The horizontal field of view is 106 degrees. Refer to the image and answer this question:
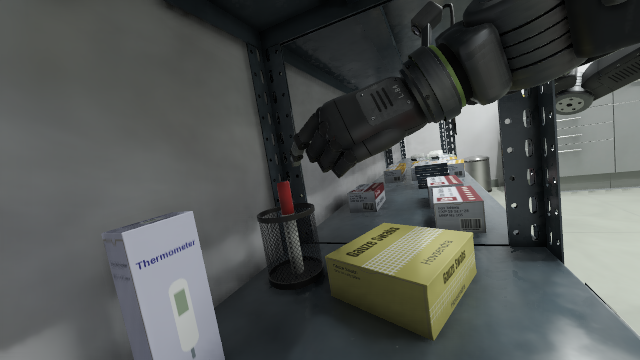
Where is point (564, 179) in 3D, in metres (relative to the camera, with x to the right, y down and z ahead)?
(2.129, -0.004, 2.112)

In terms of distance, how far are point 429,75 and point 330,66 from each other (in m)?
0.552

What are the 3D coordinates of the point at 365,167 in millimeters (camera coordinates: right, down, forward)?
(202, -56, 1077)

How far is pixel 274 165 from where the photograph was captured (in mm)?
451

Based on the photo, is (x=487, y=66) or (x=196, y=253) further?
(x=196, y=253)

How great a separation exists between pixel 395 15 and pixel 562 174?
8.251 feet

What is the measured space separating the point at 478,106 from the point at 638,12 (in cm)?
303.6

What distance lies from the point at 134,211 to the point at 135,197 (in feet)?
0.045

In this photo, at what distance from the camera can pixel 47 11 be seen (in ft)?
0.647

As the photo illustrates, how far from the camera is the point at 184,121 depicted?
29.9 cm

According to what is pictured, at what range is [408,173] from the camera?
4.104ft

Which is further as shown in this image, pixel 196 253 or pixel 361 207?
pixel 361 207

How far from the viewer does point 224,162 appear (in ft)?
1.147

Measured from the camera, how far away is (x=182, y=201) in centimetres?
28.6

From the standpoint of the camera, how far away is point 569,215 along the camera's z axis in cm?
161.8

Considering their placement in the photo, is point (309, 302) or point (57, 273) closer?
point (57, 273)

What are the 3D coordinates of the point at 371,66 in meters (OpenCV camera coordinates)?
(0.155, -0.342, 0.730)

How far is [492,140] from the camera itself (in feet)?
8.650

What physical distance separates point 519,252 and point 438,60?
11.40 inches

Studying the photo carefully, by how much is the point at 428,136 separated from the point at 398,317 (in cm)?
299.7

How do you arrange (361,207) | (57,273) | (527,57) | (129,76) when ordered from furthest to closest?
(361,207) > (129,76) > (57,273) > (527,57)

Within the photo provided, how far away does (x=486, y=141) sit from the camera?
2.660 metres

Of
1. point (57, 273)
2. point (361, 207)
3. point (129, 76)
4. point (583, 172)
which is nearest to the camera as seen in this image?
point (57, 273)
